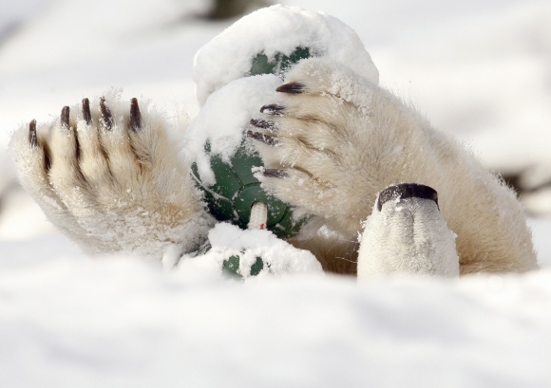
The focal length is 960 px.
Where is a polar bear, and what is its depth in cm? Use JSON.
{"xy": [299, 154], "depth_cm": 149.5}
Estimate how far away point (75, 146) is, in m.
1.485
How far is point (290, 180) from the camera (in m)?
1.484
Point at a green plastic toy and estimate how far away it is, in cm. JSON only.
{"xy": [241, 176], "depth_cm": 149.4}
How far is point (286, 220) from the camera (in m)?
1.514
